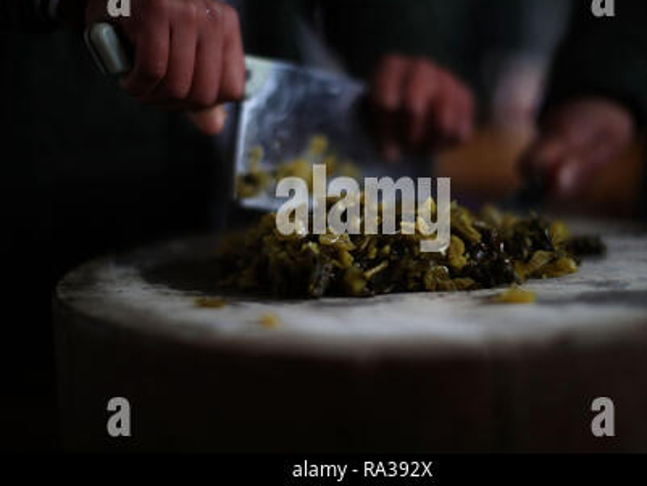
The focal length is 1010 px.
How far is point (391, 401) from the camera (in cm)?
52.5
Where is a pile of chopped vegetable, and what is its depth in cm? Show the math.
Location: (402, 259)
Edges: (225, 265), (602, 246)
Span in the image = sqrt((602 - 225)^2 + (265 - 246)^2) = 377 px
Real span ≈ 24.5 cm
Depth = focal length * real span / span in the image = 1010 * 24.5 / 377 = 65.6 cm
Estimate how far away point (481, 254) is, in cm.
66.0
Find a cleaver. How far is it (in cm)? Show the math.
Location: (279, 117)
Edges: (86, 42), (428, 168)
Span in the image = sqrt((428 - 86)^2 + (168 - 42)^2) = 364 px
Real span ≈ 29.2 cm
Depth = focal length * real span / span in the image = 1010 * 29.2 / 364 = 81.0 cm
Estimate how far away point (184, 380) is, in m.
0.542
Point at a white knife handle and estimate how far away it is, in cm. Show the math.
Location: (123, 62)
Edges: (86, 44), (267, 78)
Span in the image = sqrt((267 - 86)^2 + (78 - 44)^2) = 184 px
Real span ≈ 11.5 cm
Depth = focal length * real span / span in the image = 1010 * 11.5 / 184 = 63.1 cm
